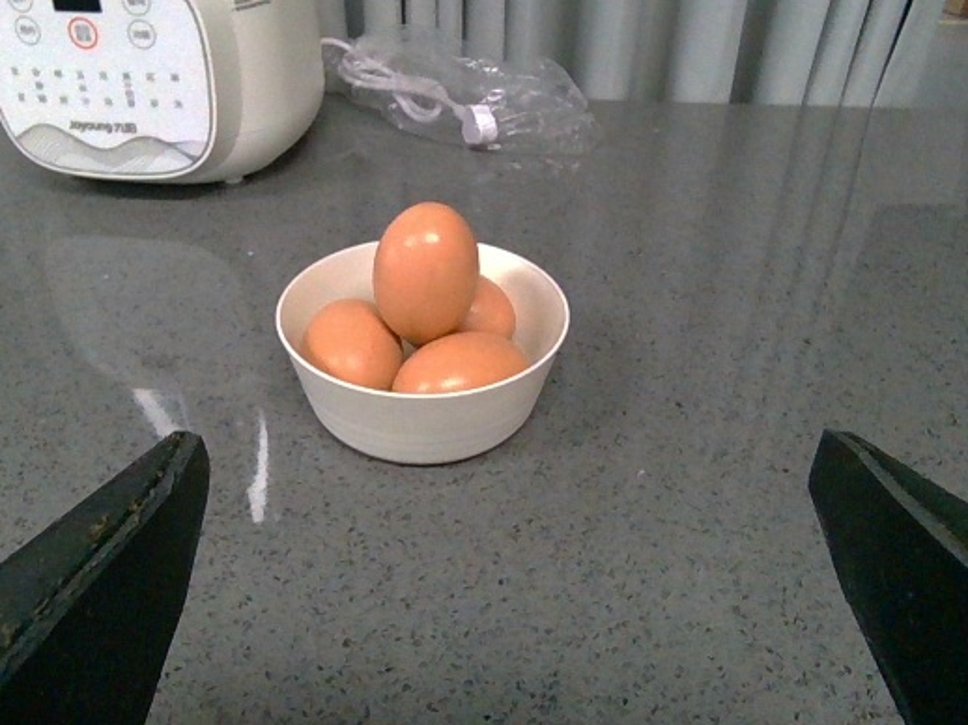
Compared with the egg at (428, 270), the jaws are further to the right in the image.
The way the white bowl at (425, 423) must go, vertically in the frame, to land at the egg at (428, 270) is up.
Camera depth of the white bowl at (425, 423) relative to the appliance at (144, 34): closer.
To place the appliance at (144, 34) at the egg at (428, 270), the robot would have to move it horizontally to the right in the image.
If the robot picked up the appliance at (144, 34), it would carry it to the white bowl at (425, 423) by moving it to the right in the frame.
Pushing the egg at (428, 270) to the appliance at (144, 34) moves it, in depth from the camera, farther
The way the appliance at (144, 34) must go, vertically in the frame, to land at the white bowl at (425, 423) is down.
